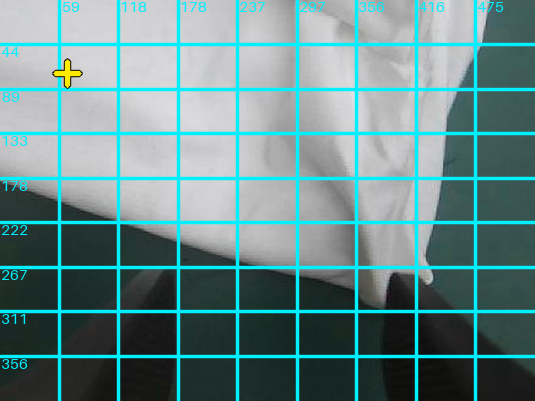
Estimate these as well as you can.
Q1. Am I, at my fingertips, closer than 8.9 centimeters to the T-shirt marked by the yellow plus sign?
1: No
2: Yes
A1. 1

